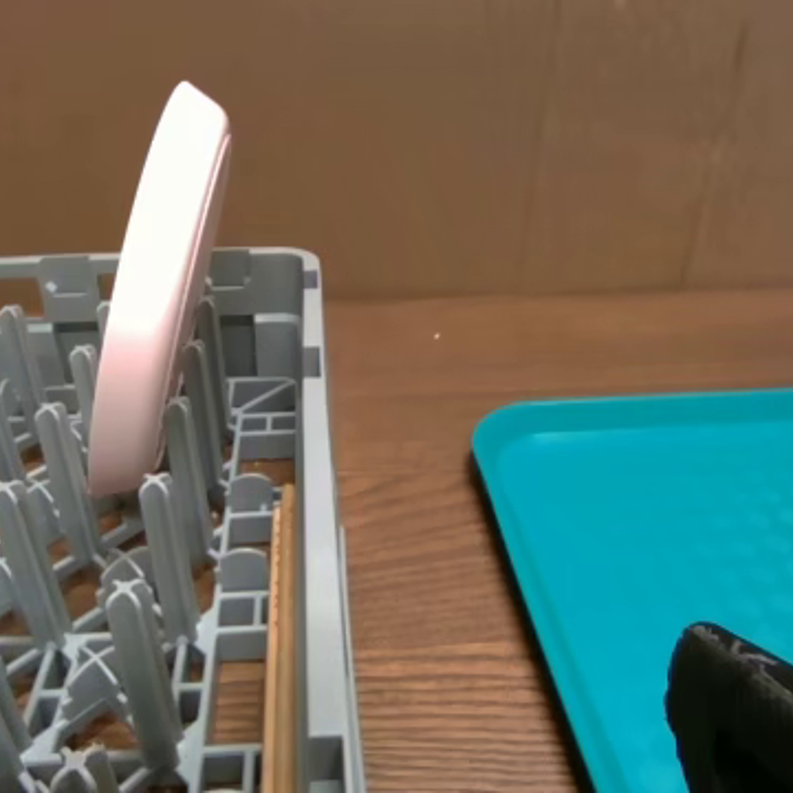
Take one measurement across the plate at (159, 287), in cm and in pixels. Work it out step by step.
Real size ~ 15.4 cm
Edge pixels: (111, 495), (203, 93)
Size in the image = sqrt((203 - 111)**2 + (495 - 93)**2) = 412 px
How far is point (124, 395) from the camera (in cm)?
24.6
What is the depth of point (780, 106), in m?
0.544
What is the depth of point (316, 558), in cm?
19.5
